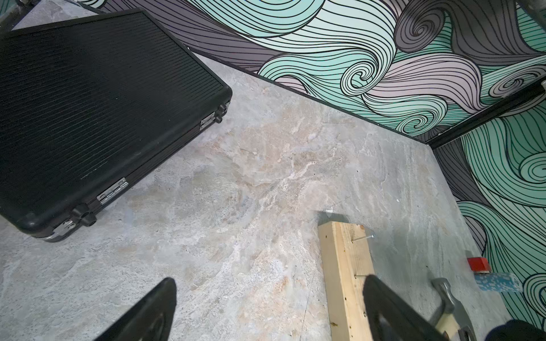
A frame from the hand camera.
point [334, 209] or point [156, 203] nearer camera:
point [156, 203]
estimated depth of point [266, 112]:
0.44 m
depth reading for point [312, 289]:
0.31 m
